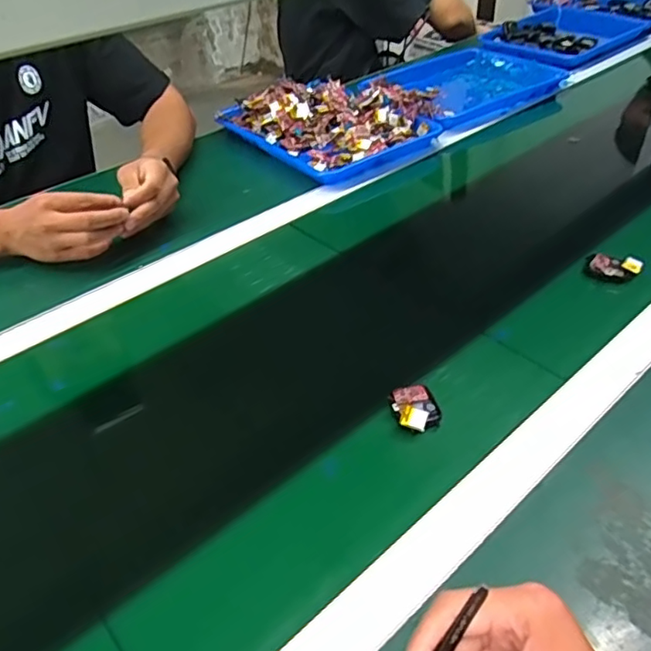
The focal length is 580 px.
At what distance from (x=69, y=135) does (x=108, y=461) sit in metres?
0.513

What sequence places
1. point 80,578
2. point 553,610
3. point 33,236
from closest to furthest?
point 553,610, point 33,236, point 80,578

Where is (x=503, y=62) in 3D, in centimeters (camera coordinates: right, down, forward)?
(35.9, -53.1, 116.7)

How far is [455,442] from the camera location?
48.1cm

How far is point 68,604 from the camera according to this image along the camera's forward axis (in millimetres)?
815

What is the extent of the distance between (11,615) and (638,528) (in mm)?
775

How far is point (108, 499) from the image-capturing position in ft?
2.830

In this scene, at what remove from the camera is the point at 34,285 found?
691 mm

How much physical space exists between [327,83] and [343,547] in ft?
2.795

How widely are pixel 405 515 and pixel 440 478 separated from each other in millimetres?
45

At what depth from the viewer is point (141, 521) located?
870mm

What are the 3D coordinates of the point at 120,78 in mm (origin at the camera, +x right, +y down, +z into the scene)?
(-324, -390, 913)

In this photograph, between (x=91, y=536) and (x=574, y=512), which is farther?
(x=91, y=536)

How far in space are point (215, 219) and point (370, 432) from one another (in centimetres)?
41.1

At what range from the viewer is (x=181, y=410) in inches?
35.48

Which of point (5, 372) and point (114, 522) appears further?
point (114, 522)

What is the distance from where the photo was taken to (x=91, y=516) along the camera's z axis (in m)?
0.848

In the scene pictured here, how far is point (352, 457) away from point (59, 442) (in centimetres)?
55.9

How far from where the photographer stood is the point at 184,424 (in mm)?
901

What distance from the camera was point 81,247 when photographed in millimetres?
656

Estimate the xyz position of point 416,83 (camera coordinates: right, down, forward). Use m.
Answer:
(0.175, -0.468, 1.116)

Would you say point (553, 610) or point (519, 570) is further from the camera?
point (519, 570)

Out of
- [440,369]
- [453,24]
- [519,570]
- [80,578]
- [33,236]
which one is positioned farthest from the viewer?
[453,24]
